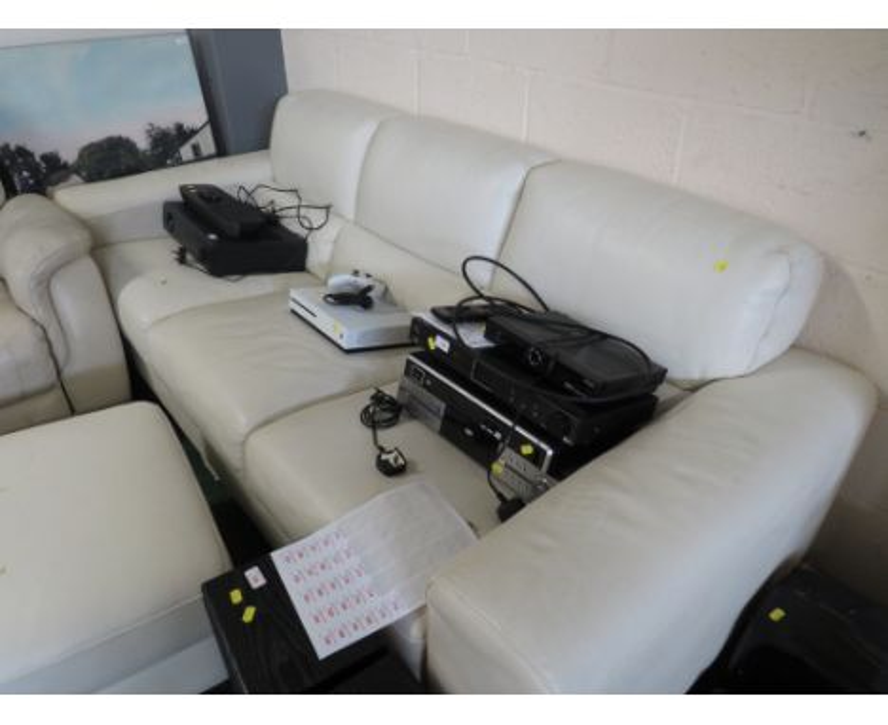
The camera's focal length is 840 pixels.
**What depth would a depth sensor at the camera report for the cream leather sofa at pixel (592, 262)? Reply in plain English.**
Along the camera's viewing axis, the cream leather sofa at pixel (592, 262) is 5.8 ft out.

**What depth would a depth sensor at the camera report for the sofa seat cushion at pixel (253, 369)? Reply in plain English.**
Along the camera's viewing axis, the sofa seat cushion at pixel (253, 369) is 6.2 ft out.

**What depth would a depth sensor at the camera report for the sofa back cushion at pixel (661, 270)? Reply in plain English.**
Along the camera's viewing axis, the sofa back cushion at pixel (661, 270) is 5.4 ft out.

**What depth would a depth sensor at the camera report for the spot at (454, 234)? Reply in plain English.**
Along the camera's viewing axis, the spot at (454, 234) is 6.8 ft out.

